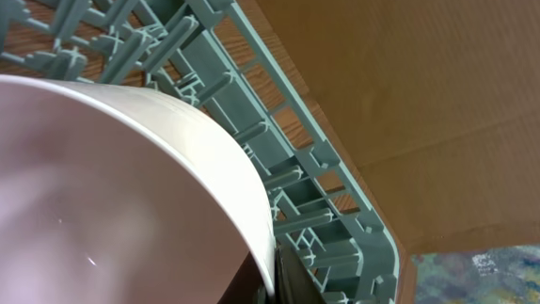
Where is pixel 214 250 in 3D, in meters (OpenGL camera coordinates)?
(-0.022, -0.039, -0.122)

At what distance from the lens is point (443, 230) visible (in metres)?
0.528

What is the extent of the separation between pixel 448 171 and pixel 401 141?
3.35 inches

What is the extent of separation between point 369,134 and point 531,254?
1.031 feet

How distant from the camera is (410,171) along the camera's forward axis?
1.661 ft

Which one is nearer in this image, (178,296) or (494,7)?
(178,296)

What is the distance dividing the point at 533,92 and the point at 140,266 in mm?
478

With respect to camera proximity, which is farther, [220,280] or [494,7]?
[494,7]

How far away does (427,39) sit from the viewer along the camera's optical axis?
407mm

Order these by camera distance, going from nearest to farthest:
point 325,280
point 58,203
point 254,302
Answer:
point 254,302 < point 58,203 < point 325,280

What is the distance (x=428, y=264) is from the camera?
1.892 feet

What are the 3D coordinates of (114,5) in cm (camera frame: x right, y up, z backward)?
(-13.5, 12.8, -26.3)

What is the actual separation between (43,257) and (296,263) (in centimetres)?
10.3

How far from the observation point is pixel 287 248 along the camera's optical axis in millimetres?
88

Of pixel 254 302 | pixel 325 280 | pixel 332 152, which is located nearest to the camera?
pixel 254 302

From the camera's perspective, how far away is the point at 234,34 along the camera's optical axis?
0.297 meters

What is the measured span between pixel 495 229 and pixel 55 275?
581 millimetres

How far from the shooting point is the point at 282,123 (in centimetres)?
32.7

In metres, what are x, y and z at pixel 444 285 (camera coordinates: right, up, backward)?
(0.336, -0.257, -0.583)

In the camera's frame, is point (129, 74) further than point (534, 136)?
No

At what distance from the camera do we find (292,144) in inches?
12.86

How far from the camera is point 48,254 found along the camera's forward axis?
119mm

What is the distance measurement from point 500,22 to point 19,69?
48.9 centimetres
